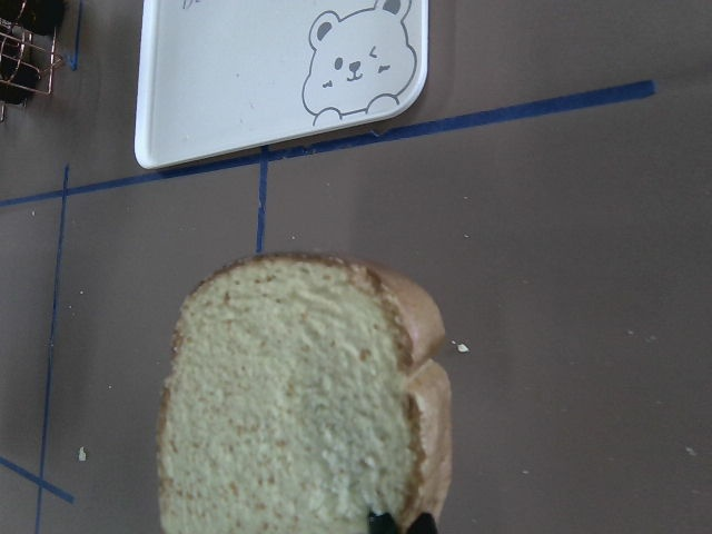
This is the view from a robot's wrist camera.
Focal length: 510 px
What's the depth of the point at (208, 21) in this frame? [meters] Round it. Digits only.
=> 0.56
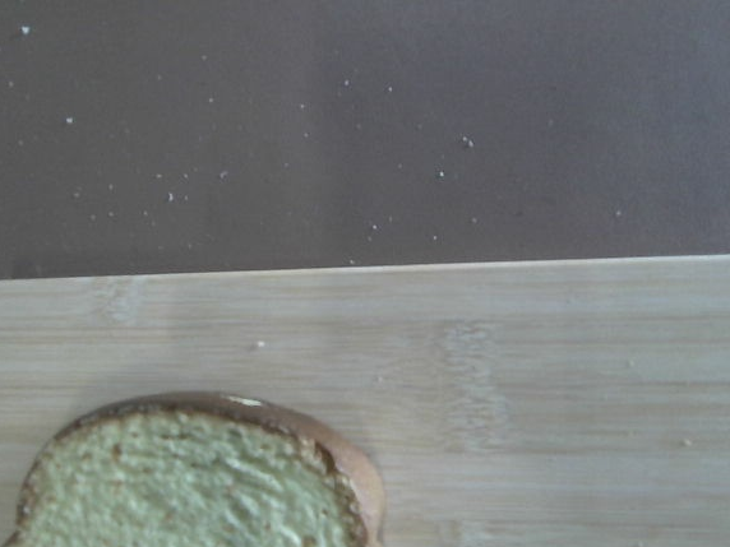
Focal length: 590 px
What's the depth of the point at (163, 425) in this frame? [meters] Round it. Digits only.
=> 0.17
